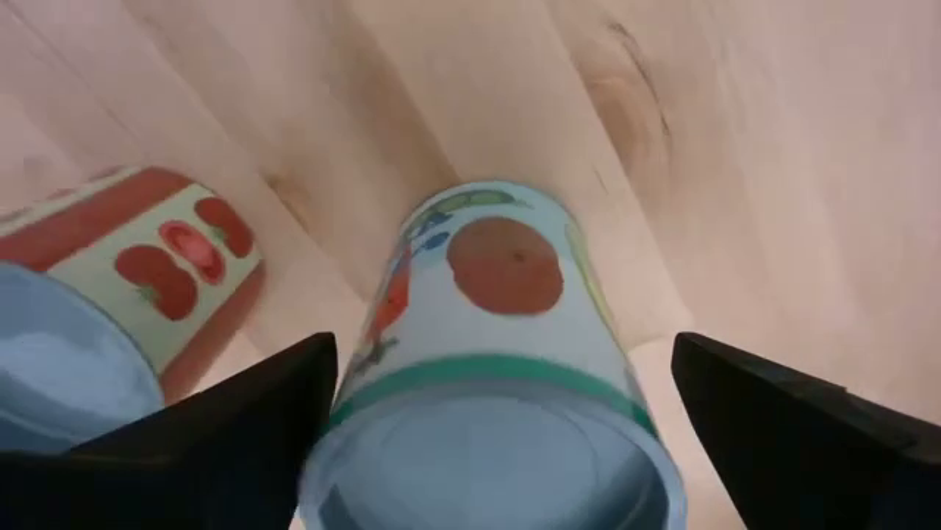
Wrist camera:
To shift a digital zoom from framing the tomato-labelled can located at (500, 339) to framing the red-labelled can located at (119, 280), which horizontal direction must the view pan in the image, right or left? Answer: left
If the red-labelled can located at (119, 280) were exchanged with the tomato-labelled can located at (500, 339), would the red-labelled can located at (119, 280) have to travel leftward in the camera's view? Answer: no
